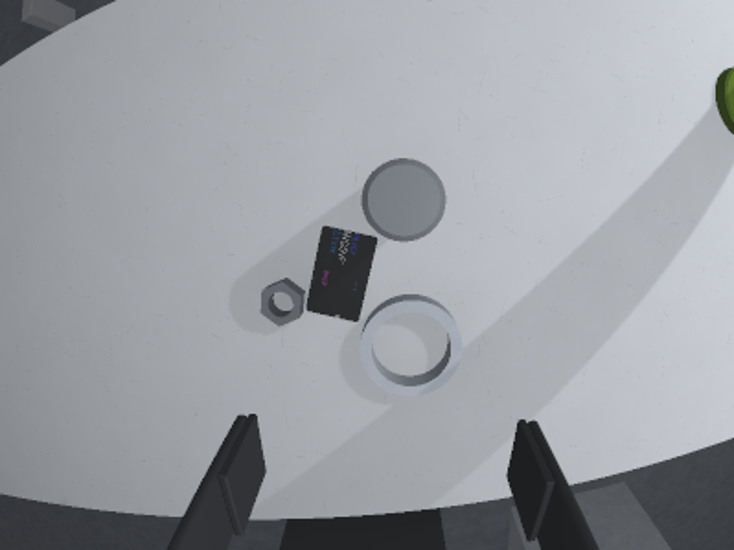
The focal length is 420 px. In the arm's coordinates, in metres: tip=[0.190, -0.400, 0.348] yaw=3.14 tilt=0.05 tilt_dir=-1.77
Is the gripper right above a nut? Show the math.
Nut: at (275, 309)
Where the gripper would land: (387, 266)
Gap right in the picture ≈ -0.109 m
Gap up in the picture ≈ -0.042 m
Picture right, in the arm's axes = (cos(yaw), sin(yaw)) = (cos(3.14), sin(3.14)) = (-1.000, 0.002)
Picture up, in the arm's axes = (-sin(yaw), cos(yaw)) = (-0.002, -1.000)
Move = gap right × picture right + gap up × picture up = -0.109 × (-1.000, 0.002) + (-0.042) × (-0.002, -1.000) = (0.109, 0.042) m
Target = tip + move = (0.190, -0.400) + (0.109, 0.042) = (0.299, -0.358) m
Distance to move = √(0.109² + 0.042²) = 0.117 m
Lined up (within 0.02 m)? 0.117 ≥ 0.02, so no
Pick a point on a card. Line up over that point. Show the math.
Card: at (341, 273)
Where the gripper would land: (387, 266)
Gap right in the picture ≈ -0.044 m
Gap up in the picture ≈ -0.007 m
Picture right, in the arm's axes = (cos(yaw), sin(yaw)) = (cos(3.14), sin(3.14)) = (-1.000, 0.002)
Picture up, in the arm's axes = (-sin(yaw), cos(yaw)) = (-0.002, -1.000)
Move = gap right × picture right + gap up × picture up = -0.044 × (-1.000, 0.002) + (-0.007) × (-0.002, -1.000) = (0.044, 0.007) m
Target = tip + move = (0.190, -0.400) + (0.044, 0.007) = (0.234, -0.393) m
Distance to move = √(0.044² + 0.007²) = 0.045 m
Already lined up (within 0.02 m)? 0.045 ≥ 0.02, so no
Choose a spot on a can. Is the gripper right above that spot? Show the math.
Can: at (403, 199)
Where the gripper would land: (387, 266)
Gap right in the picture ≈ 0.009 m
Gap up in the picture ≈ 0.067 m
Picture right, in the arm's axes = (cos(yaw), sin(yaw)) = (cos(3.14), sin(3.14)) = (-1.000, 0.002)
Picture up, in the arm's axes = (-sin(yaw), cos(yaw)) = (-0.002, -1.000)
Move = gap right × picture right + gap up × picture up = 0.009 × (-1.000, 0.002) + 0.067 × (-0.002, -1.000) = (-0.009, -0.067) m
Target = tip + move = (0.190, -0.400) + (-0.009, -0.067) = (0.181, -0.467) m
Distance to move = √((-0.009)² + (-0.067)²) = 0.068 m
Lined up (within 0.02 m)? 0.068 ≥ 0.02, so no
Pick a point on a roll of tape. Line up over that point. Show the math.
Roll of tape: at (425, 378)
Where the gripper would land: (387, 266)
Gap right in the picture ≈ 0.041 m
Gap up in the picture ≈ -0.109 m
Picture right, in the arm's axes = (cos(yaw), sin(yaw)) = (cos(3.14), sin(3.14)) = (-1.000, 0.002)
Picture up, in the arm's axes = (-sin(yaw), cos(yaw)) = (-0.002, -1.000)
Move = gap right × picture right + gap up × picture up = 0.041 × (-1.000, 0.002) + (-0.109) × (-0.002, -1.000) = (-0.041, 0.109) m
Target = tip + move = (0.190, -0.400) + (-0.041, 0.109) = (0.149, -0.291) m
Distance to move = √((-0.041)² + 0.109²) = 0.116 m
Already lined up (within 0.02 m)? 0.116 ≥ 0.02, so no
